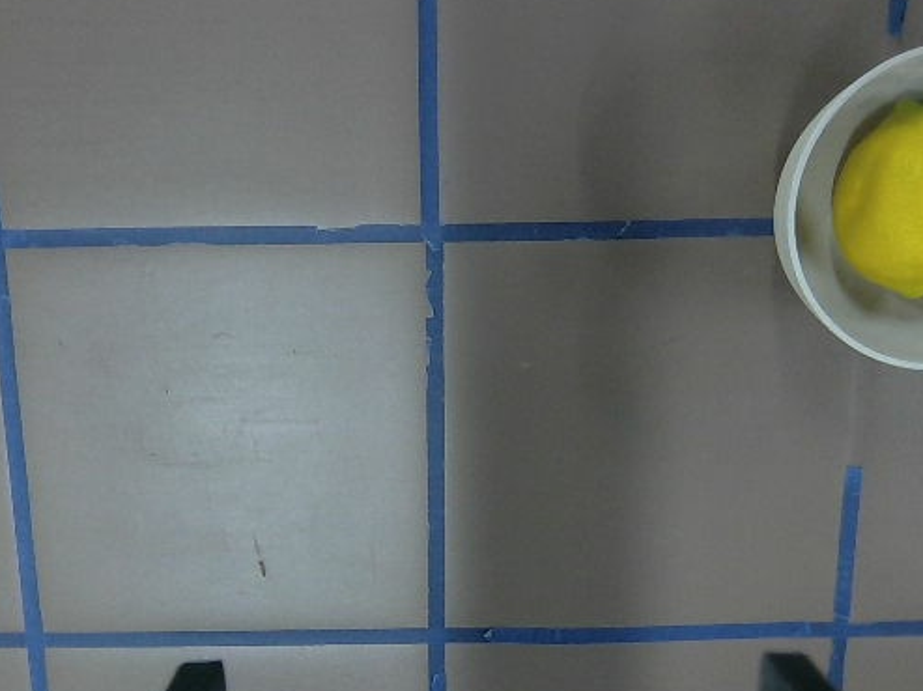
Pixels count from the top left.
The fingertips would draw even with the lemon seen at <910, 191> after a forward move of 27.0cm.
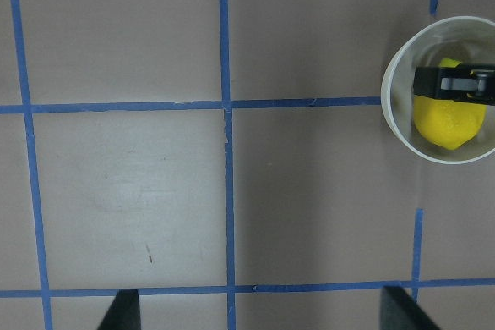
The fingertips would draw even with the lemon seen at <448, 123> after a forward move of 27.6cm.
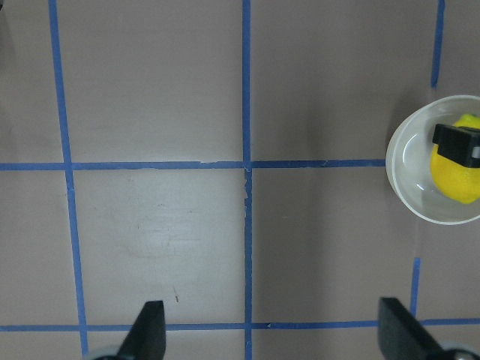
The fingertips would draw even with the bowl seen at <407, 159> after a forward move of 31.0cm.
